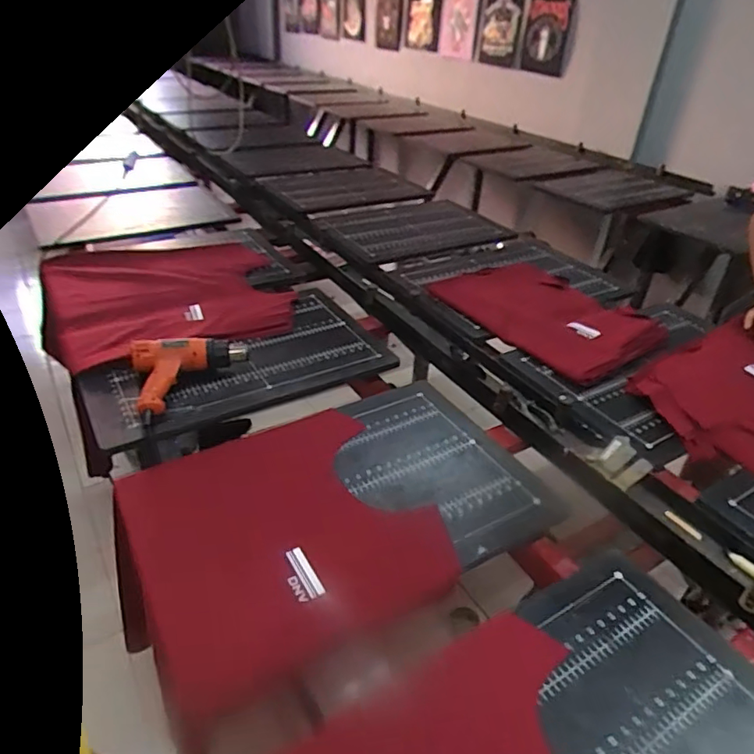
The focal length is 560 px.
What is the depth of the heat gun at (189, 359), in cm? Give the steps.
Edge pixels: (131, 364), (248, 358)
True size: about 22.4 cm
Apparent size = sqrt((248 - 131)^2 + (364 - 358)^2) = 117 px
Distance from the camera = focal length * true size / apparent size = 560 * 22.4 / 117 = 107.2 cm
